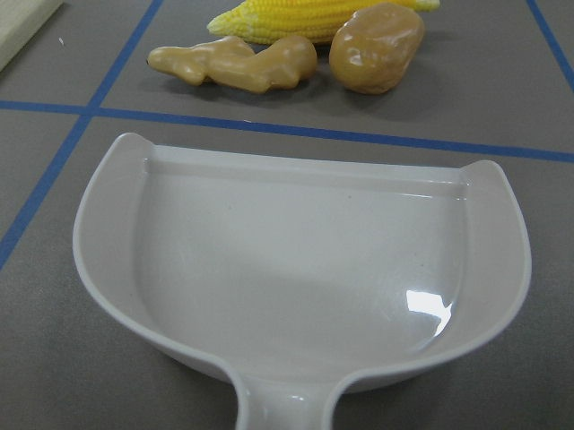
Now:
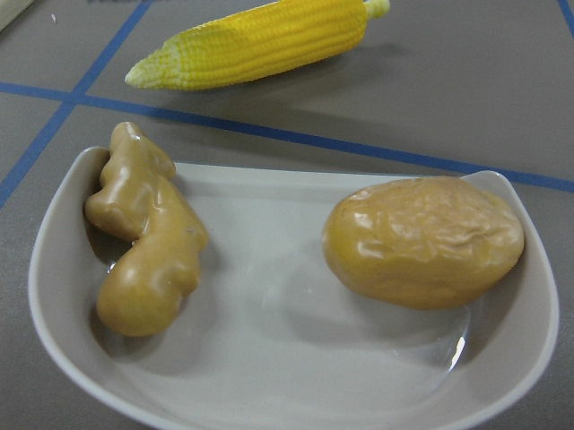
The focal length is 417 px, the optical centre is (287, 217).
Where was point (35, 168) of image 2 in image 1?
[63, 175]
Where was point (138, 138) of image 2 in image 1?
moved
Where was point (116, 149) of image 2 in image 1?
moved
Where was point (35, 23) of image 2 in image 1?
[44, 47]
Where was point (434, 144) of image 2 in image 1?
[425, 126]
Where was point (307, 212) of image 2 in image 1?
[317, 194]
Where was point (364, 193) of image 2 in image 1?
moved
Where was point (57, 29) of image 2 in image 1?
[66, 50]
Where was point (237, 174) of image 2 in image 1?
[249, 165]
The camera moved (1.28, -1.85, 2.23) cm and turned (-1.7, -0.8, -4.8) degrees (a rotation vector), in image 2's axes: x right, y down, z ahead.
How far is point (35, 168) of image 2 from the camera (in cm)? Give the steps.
Same point in image 1: (63, 175)
Lens distortion: small
Corrected for the turn = (63, 175) rotated by (1.7, 0.8, 4.8) degrees = (74, 145)
Shift in x = 74 - 35 = 39 px
Pixels from centre = 74 - 287 = -213 px
Depth = (focal length * move right - pixels from centre * move ahead) / shift = (417 * 1.28 - (-213) * 2.23) / 39 = (533.76 - (-474.99)) / 39 = 1008.75 / 39 = 25.9 cm
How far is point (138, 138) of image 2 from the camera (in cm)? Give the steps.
Same point in image 1: it moved, so can't triangulate
Depth by eye ~ 22.6 cm
